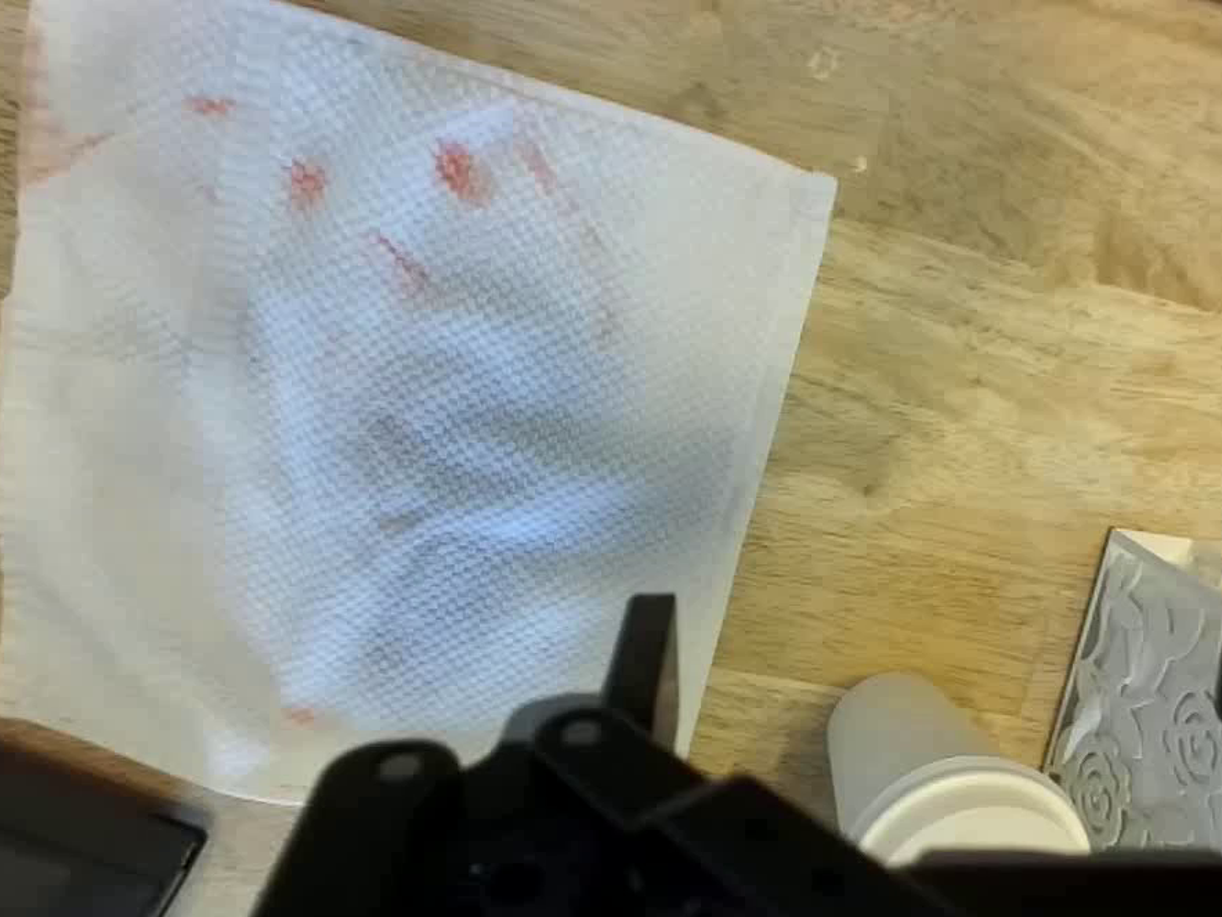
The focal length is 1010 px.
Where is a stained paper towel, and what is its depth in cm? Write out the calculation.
Pixel: (402, 320)
Opposite edges: (1, 330), (742, 529)
Apparent size = sqrt((742 - 1)^2 + (529 - 330)^2) = 767 px
Actual size ≈ 27.8 cm
Depth = focal length * actual size / apparent size = 1010 * 27.8 / 767 = 36.6 cm
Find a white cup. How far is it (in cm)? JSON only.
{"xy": [931, 793], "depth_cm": 35.2}
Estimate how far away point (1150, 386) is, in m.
0.429
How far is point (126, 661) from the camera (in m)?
0.399
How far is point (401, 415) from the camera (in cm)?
38.3
